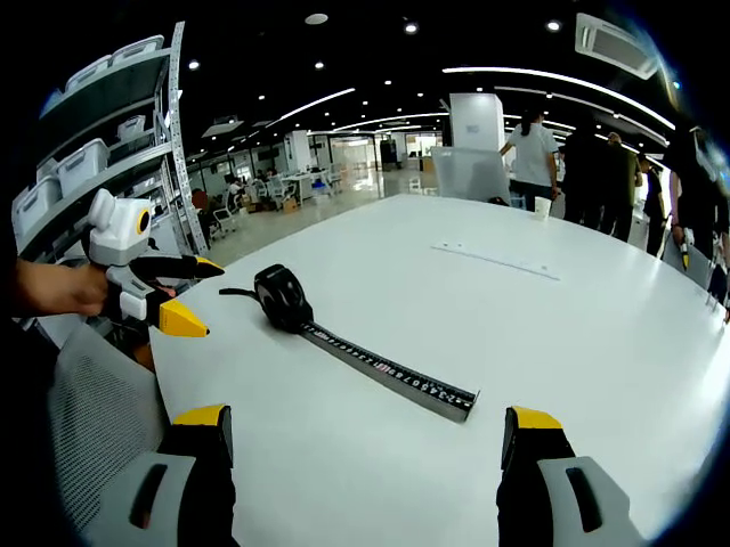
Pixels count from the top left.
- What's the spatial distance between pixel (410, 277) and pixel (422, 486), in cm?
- 32.9 centimeters
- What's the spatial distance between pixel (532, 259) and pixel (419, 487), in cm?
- 49.3 centimeters
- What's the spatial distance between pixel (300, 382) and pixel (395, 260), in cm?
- 31.3 centimeters
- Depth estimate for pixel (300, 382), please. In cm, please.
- 24.8 centimeters
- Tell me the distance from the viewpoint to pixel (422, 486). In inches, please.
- 5.6 inches
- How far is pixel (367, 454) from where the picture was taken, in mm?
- 173 millimeters
